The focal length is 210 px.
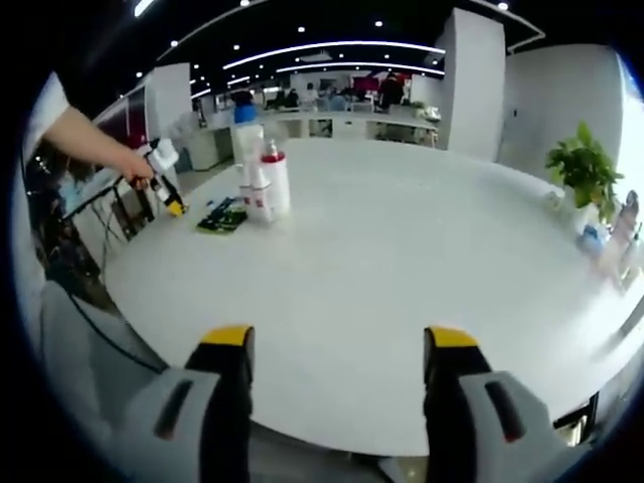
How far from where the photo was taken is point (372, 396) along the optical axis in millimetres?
157

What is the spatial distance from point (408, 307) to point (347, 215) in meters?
0.23

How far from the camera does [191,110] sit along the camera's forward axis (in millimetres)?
2846

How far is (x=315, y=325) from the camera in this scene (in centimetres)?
22.7

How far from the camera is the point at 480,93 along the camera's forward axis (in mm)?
1643

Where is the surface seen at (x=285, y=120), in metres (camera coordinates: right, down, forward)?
(-0.697, -1.578, 2.510)

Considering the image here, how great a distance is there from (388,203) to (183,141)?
4.13 m

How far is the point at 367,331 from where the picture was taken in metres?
0.22

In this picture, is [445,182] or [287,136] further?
[287,136]

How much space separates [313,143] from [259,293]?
2.905 ft

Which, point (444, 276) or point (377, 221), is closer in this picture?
point (444, 276)

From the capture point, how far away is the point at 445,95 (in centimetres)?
208.0

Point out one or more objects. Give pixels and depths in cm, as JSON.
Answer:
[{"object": "flat sachets", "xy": [220, 215], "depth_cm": 41.9}, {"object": "red cap", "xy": [272, 158], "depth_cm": 34.1}]

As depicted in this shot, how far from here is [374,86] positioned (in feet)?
12.52

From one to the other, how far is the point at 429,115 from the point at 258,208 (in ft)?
16.56

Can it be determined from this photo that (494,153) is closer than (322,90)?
Yes

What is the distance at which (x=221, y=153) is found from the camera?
324.2cm

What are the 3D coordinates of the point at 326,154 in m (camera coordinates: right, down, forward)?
(-0.038, -0.321, 0.790)
